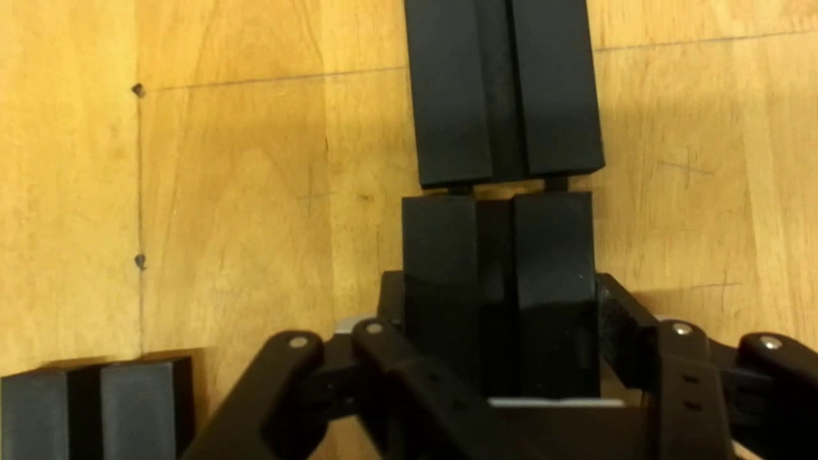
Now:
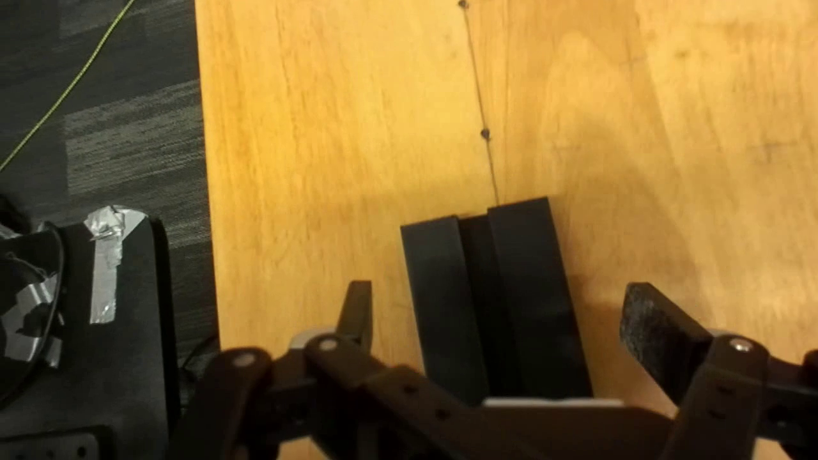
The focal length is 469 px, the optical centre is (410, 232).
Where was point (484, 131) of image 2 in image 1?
[139, 257]
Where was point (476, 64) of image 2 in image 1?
[142, 170]
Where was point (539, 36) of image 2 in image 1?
[218, 148]
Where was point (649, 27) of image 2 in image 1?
[337, 158]
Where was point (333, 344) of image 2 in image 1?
on the gripper
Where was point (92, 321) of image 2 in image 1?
out of view
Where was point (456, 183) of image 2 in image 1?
[98, 316]
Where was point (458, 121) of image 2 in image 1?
[111, 239]
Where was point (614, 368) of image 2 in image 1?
out of view
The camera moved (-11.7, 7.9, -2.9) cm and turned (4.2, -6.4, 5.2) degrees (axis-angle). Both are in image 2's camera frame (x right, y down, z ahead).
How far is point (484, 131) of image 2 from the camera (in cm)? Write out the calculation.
In image 1: (139, 257)
Lens distortion: small
Without the rotation = (139, 257) rotated by (-4.2, 6.4, -5.2) degrees = (208, 310)
Parallax in x = 208 - 484 = -276 px
Pixels from centre = 208 - 410 = -202 px
Depth = (focal length · move right - pixels from centre · move ahead) / parallax = (469 · (-11.7) - (-202) · (-2.9)) / (-276) = (-5487.3 - 585.8) / (-276) = -6073.1 / (-276) = 22.0 cm
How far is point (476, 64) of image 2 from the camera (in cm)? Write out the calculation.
In image 1: (142, 170)
Lens distortion: small
Without the rotation = (142, 170) rotated by (-4.2, 6.4, -5.2) degrees = (206, 228)
Parallax in x = 206 - 476 = -270 px
Pixels from centre = 206 - 410 = -204 px
Depth = (focal length · move right - pixels from centre · move ahead) / parallax = (469 · (-11.7) - (-204) · (-2.9)) / (-270) = (-5487.3 - 591.6) / (-270) = -6078.9 / (-270) = 22.5 cm
